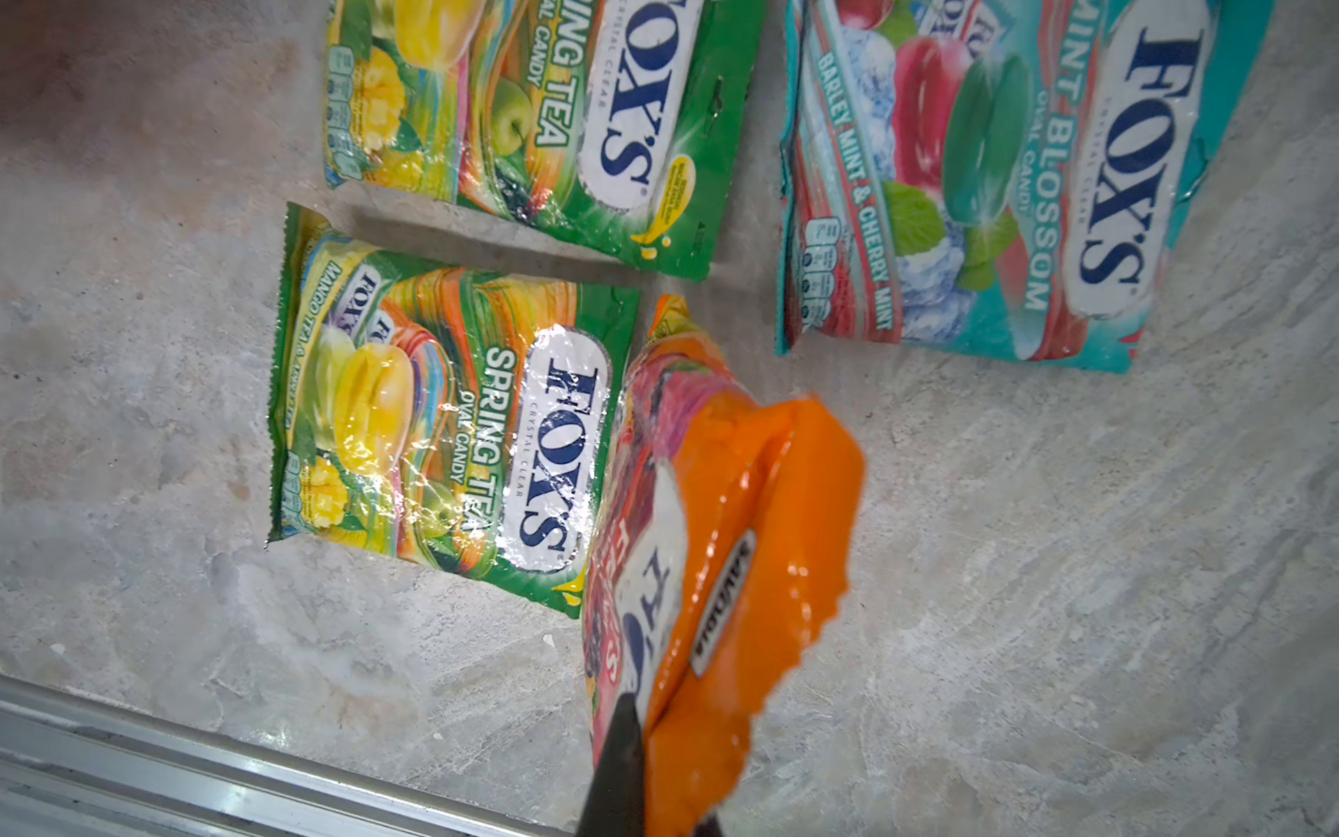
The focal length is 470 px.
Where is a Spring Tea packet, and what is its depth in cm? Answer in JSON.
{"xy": [448, 376], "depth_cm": 18.6}
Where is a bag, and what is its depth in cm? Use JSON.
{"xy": [560, 114], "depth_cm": 17.3}
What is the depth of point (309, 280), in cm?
18.7
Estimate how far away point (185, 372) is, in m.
0.228
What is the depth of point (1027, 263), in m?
0.170
